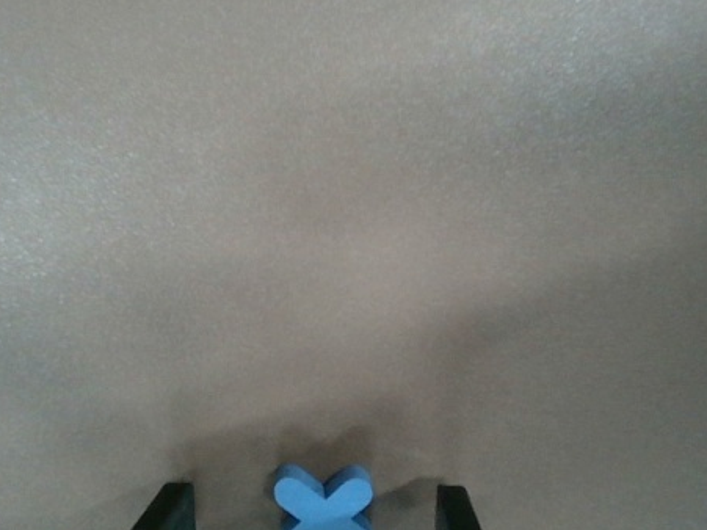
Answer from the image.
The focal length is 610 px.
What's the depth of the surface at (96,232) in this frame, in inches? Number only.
5.6
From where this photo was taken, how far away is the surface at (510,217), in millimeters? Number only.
145
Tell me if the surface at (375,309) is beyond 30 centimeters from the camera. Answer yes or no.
No
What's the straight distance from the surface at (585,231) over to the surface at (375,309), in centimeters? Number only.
5.4
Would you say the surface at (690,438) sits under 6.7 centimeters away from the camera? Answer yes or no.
No
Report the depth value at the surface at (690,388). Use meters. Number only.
0.154
